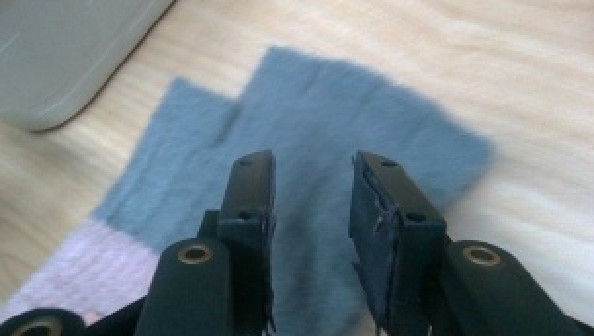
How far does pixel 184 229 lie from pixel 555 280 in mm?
132

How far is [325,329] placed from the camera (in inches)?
5.63

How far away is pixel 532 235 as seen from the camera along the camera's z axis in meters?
0.149

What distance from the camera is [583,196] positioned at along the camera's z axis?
0.497 feet

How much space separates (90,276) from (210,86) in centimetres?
9.5

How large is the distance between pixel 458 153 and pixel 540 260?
0.146ft

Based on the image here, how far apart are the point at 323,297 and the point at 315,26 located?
123 millimetres

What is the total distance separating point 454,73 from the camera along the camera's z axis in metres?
0.178

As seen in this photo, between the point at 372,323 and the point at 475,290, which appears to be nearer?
the point at 475,290

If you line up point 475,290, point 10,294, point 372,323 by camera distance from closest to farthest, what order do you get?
point 475,290 → point 372,323 → point 10,294

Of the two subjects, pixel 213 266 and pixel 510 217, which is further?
pixel 510 217

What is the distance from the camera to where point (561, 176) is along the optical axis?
155 millimetres

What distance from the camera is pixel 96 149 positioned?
0.188 meters

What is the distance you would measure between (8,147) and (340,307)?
172mm

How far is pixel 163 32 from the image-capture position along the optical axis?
0.210 meters

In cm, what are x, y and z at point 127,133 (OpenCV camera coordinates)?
(-7.7, -1.6, 18.9)

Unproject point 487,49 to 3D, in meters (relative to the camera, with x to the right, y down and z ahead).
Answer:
(0.078, -0.049, 0.180)

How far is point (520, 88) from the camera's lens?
171 mm

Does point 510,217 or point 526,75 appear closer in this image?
point 510,217

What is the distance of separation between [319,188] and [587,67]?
0.374ft

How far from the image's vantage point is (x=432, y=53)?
7.23 inches

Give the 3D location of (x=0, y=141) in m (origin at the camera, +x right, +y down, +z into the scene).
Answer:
(-0.145, -0.013, 0.197)

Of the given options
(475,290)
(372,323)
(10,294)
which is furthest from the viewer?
(10,294)
